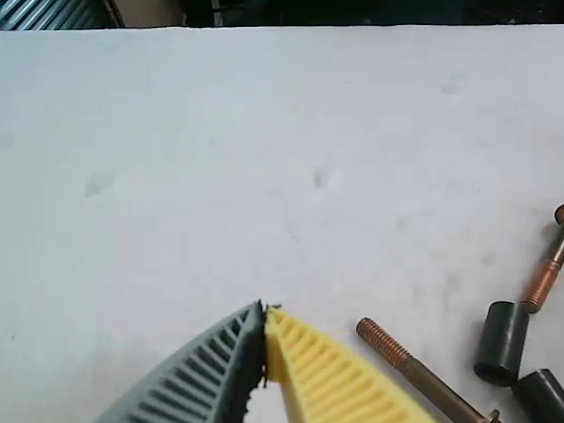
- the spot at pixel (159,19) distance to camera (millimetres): 1810
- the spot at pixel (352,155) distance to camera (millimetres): 320
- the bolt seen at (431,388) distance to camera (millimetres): 201
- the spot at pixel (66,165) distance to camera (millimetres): 351
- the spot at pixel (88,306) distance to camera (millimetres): 265
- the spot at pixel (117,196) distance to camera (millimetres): 321
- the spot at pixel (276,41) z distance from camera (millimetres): 440
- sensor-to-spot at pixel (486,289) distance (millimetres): 237
